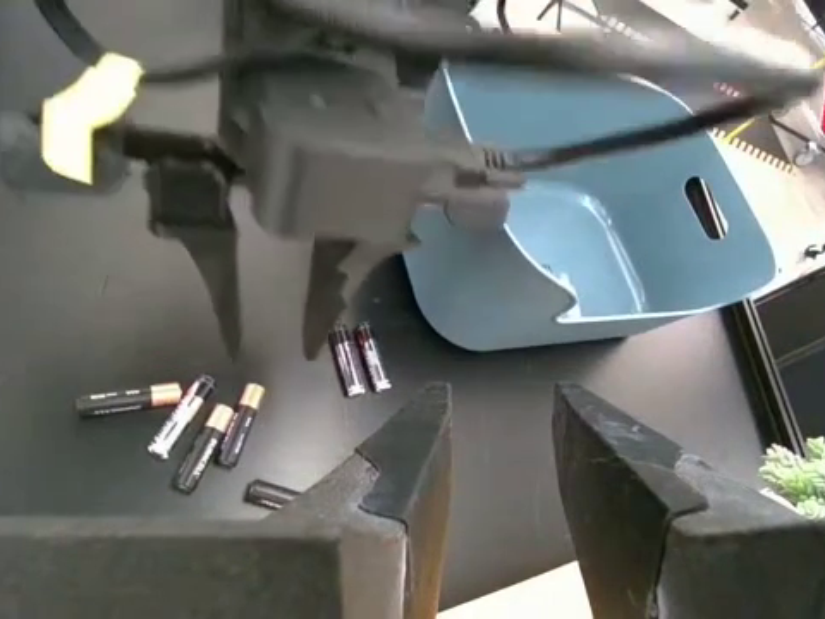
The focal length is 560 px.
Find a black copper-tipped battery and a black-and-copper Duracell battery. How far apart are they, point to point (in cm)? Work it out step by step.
Black copper-tipped battery: at (241, 423), depth ≈ 27.9 cm
Black-and-copper Duracell battery: at (195, 463), depth ≈ 26.1 cm
Difference across the image ≈ 2.1 cm
Depth difference = 27.9 - 26.1 = 1.8 cm
Straight-line distance = √(difference across the image² + depth difference²) = √(2.1² + 1.8²) = 2.8 cm
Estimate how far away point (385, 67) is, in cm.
18.2
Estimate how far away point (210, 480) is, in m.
0.268
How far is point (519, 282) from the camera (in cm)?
30.3
